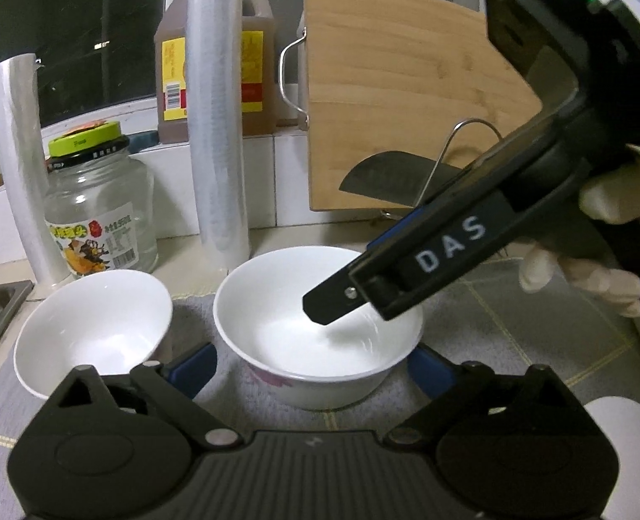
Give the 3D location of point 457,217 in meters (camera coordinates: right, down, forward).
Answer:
(0.037, -0.011, 0.078)

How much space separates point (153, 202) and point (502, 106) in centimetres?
40.8

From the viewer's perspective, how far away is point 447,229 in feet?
0.264

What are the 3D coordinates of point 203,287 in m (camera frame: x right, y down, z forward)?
(-0.101, 0.023, 0.258)

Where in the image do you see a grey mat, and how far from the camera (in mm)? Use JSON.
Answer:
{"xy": [506, 325], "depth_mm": 221}

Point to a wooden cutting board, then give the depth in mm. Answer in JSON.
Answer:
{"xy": [401, 94], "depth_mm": 256}

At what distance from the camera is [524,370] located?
0.180 meters

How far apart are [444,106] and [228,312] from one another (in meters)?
0.272

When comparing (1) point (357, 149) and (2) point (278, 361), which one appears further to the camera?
(1) point (357, 149)

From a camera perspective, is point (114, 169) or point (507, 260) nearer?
point (114, 169)

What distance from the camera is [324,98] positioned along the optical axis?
0.245m

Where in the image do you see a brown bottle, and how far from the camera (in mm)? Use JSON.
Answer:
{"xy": [256, 72], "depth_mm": 279}

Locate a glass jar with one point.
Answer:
(99, 207)

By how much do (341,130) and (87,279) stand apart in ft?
0.754

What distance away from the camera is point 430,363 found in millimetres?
116

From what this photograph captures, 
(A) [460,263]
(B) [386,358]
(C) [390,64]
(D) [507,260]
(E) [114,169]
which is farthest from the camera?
(D) [507,260]

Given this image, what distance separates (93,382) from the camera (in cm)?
7.1

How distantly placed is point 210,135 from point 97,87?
0.306 metres

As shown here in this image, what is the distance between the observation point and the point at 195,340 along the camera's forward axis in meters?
0.197

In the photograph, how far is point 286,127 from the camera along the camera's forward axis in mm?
337

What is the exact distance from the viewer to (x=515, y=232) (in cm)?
7.0
